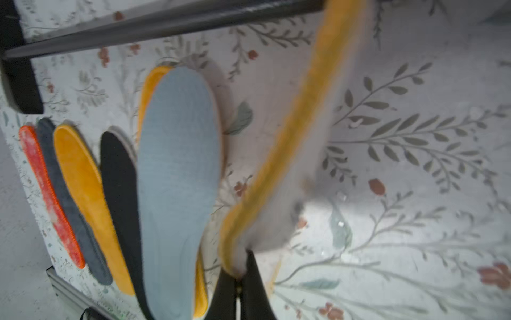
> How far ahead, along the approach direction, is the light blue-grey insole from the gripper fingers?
69 millimeters
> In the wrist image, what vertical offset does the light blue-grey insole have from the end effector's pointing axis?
Up: 29 millimeters
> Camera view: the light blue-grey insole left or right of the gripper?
Left
